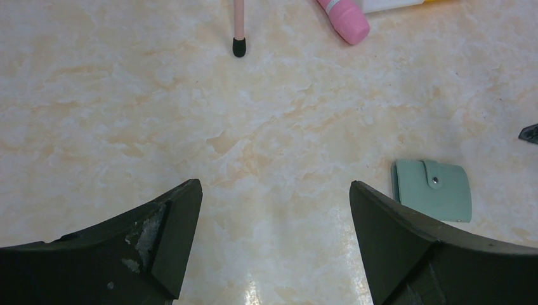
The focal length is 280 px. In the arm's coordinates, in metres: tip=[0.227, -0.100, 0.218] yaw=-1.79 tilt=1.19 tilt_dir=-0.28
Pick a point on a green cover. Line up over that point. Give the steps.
Green cover: at (430, 183)
Spot straight below the gripper: (251, 219)
Error right in the image ≈ 0.241 m
Error up in the image ≈ 0.048 m
Image right, in the arm's axes = (cos(yaw), sin(yaw)) = (cos(-1.79), sin(-1.79)) = (-0.217, -0.976)
Image up, in the arm's axes = (-sin(yaw), cos(yaw)) = (0.976, -0.217)
Move = error right × image right + error up × image up = 0.241 × (-0.217, -0.976) + 0.048 × (0.976, -0.217) = (-0.005, -0.246) m
New position = tip + move = (0.227, -0.100) + (-0.005, -0.246) = (0.222, -0.346) m
Distance to move = √((-0.005)² + (-0.246)²) = 0.246 m
Already lined up (within 0.02 m)? 0.246 ≥ 0.02, so no
